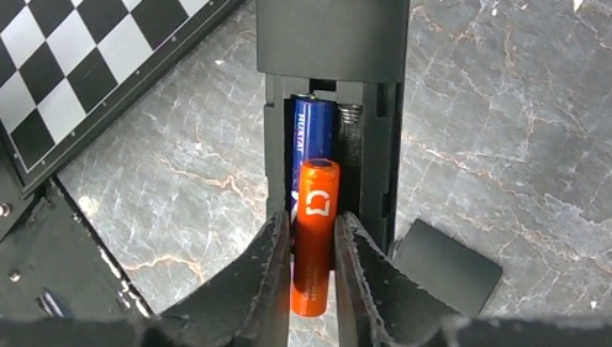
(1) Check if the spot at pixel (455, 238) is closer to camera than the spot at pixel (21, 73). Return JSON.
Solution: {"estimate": true}
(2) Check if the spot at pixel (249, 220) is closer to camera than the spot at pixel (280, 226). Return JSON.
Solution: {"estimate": false}
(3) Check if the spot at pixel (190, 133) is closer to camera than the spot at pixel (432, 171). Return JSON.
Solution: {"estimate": false}
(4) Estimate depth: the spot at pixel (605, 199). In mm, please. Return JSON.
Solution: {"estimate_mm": 272}
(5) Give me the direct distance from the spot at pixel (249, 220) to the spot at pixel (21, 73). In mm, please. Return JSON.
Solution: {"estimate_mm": 215}
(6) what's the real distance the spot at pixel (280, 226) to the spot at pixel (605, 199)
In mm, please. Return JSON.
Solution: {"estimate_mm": 217}
